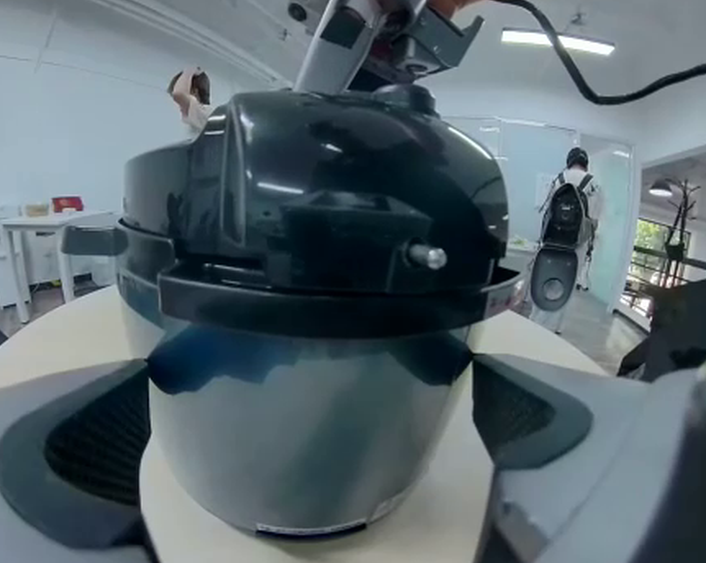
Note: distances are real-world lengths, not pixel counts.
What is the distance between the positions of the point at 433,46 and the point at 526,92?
4.236 meters

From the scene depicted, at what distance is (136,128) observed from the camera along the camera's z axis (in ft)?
5.634

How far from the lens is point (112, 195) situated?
1.734 meters

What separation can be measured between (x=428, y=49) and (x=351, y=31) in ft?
0.232

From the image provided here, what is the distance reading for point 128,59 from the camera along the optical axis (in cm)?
128.6

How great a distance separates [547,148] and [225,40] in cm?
442.8

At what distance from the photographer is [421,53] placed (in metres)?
0.136

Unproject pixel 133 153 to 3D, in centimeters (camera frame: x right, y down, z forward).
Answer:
(-233.0, -131.5, 178.9)

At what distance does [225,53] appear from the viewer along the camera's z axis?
196.2 centimetres

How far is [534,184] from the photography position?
2916 mm

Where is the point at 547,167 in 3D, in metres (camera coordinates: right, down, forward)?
(2.782, -1.484, 2.780)

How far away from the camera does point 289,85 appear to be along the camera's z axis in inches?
117.87

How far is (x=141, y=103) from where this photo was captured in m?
1.649

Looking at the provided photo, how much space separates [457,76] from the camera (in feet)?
9.135

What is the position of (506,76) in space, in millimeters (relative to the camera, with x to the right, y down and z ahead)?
(2334, -2845, 2545)
